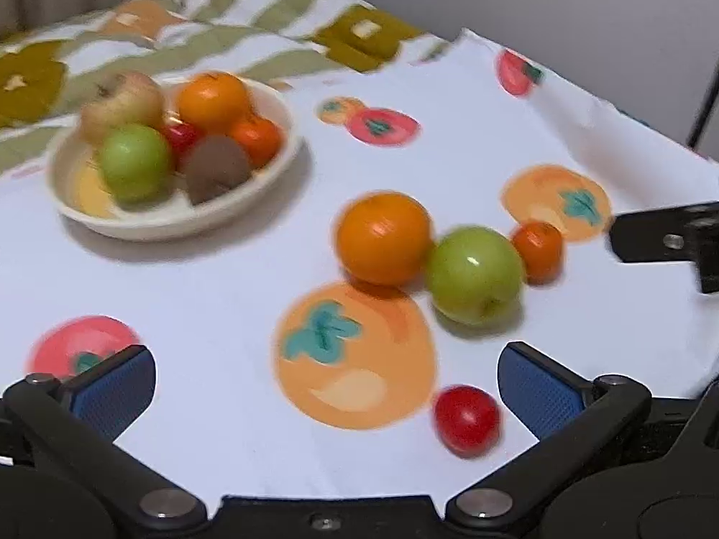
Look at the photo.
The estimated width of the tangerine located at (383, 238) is 5.5 centimetres.
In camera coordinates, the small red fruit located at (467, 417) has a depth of 22.7 centimetres.
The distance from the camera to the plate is 39.1 centimetres.
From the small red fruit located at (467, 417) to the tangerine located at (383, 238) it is 10.9 centimetres.
